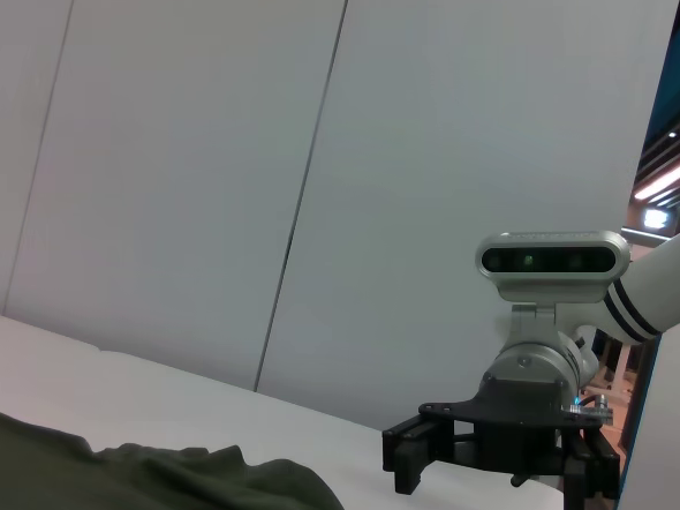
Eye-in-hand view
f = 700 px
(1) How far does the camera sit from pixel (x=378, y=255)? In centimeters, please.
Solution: Around 86.5 cm.
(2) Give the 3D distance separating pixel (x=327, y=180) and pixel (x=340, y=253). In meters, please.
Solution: ~0.093 m
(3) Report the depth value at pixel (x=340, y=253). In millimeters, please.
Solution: Maybe 874 mm.
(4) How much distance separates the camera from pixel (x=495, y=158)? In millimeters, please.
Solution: Around 841 mm.
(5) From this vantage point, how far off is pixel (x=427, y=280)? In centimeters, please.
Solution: Maybe 85.4 cm.
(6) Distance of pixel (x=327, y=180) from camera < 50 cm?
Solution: Nope.
